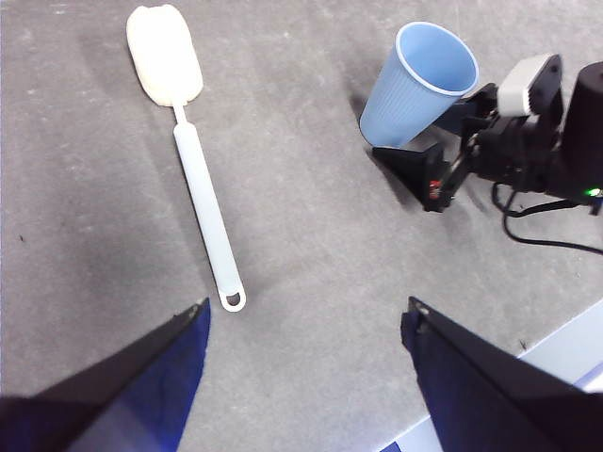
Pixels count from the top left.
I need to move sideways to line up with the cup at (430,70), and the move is 12.3 centimeters to the right.
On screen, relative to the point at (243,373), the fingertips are higher.
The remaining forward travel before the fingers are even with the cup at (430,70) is 34.8 centimeters.
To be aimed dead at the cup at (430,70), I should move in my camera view up.
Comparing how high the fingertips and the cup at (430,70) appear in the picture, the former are lower.
